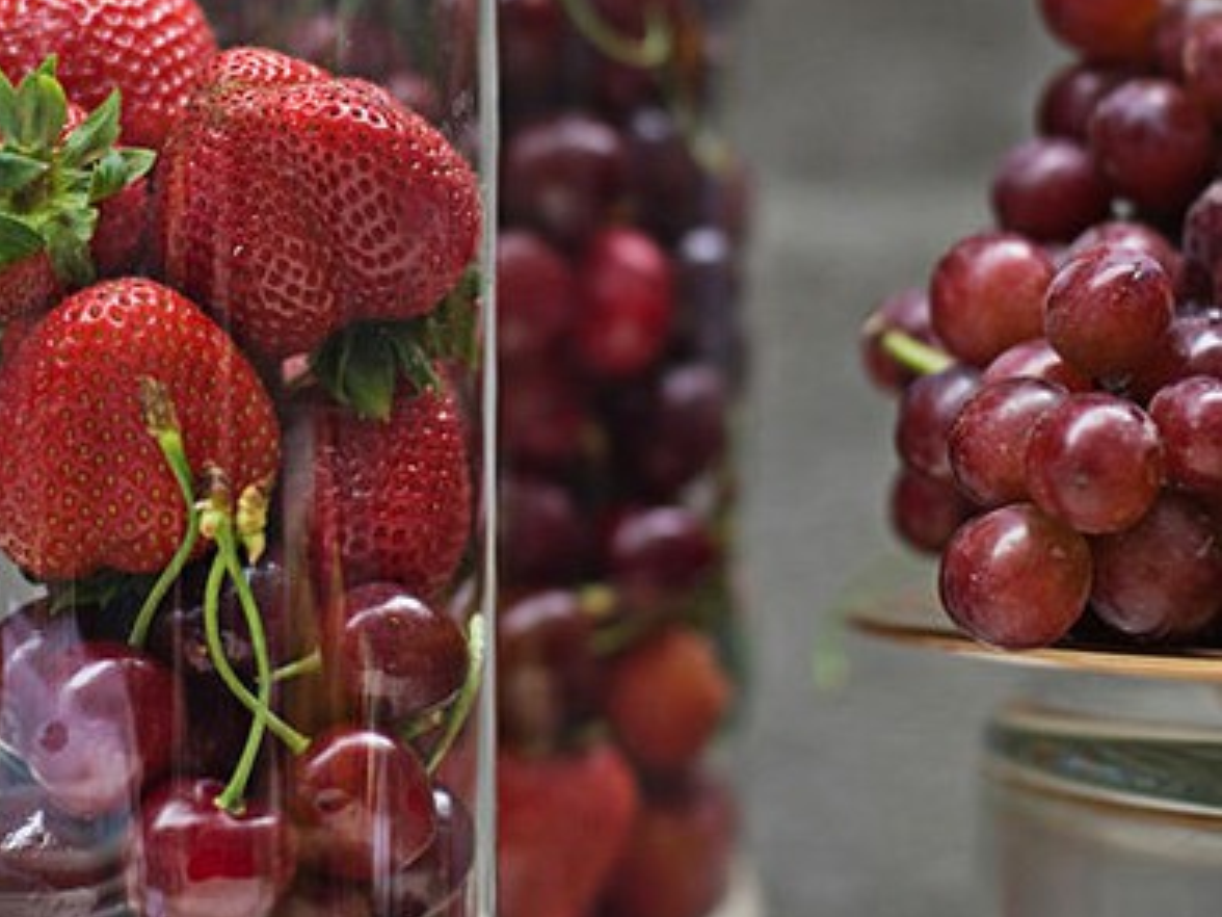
How long would a straight line from the surface at (x=350, y=737) to the strawberry seen at (x=310, y=204) be?
Options: 13 cm | 7 cm | 24 cm
Answer: 7 cm
Is the distance from the camera to the cherry seen at (x=42, y=871) smaller than the distance from the camera to the glass jar seen at (x=590, y=20)?
Options: No | Yes
Answer: Yes
Tell me the distance from the camera to the dark red cherry seen at (x=210, y=865).
Options: 224 cm | 59 cm | 435 cm | 115 cm
Answer: 59 cm
How far into the scene is the strawberry seen at (x=310, y=204), counting from the camera?
Options: 38 cm | 24 cm | 94 cm | 60 cm
Answer: 60 cm
Along the viewing direction, how far away is the fruit in jar seen at (x=101, y=428)?
Options: 13 cm | 28 cm | 60 cm
Answer: 60 cm
Report the point-to-point distance between the glass jar seen at (x=590, y=20) and the cherry seen at (x=42, y=871).
Options: 19 cm | 12 cm
Answer: 19 cm
